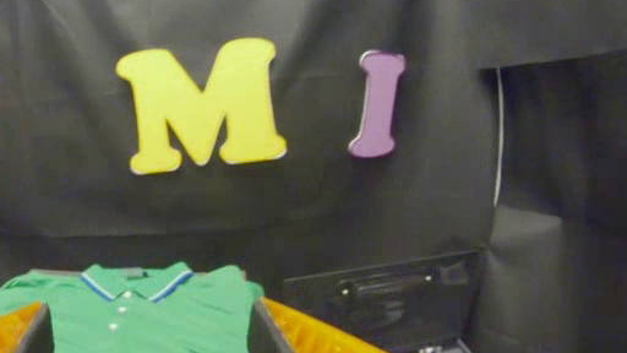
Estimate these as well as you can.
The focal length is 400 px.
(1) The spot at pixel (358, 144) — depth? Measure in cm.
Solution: By my estimate, the spot at pixel (358, 144) is 98.7 cm from the camera.
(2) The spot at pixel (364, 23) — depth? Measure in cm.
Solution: By my estimate, the spot at pixel (364, 23) is 92.6 cm from the camera.
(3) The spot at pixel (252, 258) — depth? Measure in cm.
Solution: By my estimate, the spot at pixel (252, 258) is 97.8 cm from the camera.
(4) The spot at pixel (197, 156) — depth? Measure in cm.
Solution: By my estimate, the spot at pixel (197, 156) is 87.8 cm from the camera.
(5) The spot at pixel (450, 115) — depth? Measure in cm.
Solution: By my estimate, the spot at pixel (450, 115) is 101.4 cm from the camera.
